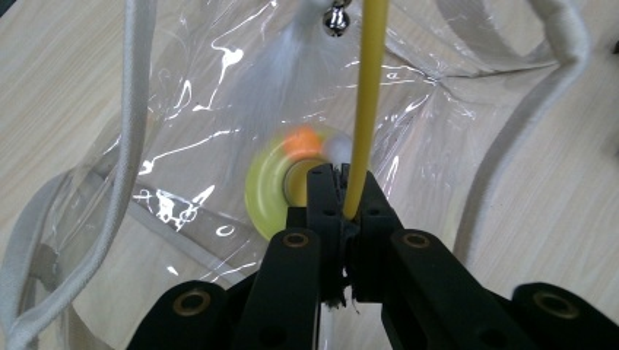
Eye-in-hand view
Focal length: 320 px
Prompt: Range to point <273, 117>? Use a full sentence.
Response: The estimated depth of point <273, 117> from the camera is 26.9cm.

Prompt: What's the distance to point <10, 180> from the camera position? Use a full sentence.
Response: The distance from the camera to point <10, 180> comes out to 25.4cm.

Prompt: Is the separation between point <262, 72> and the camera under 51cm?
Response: yes

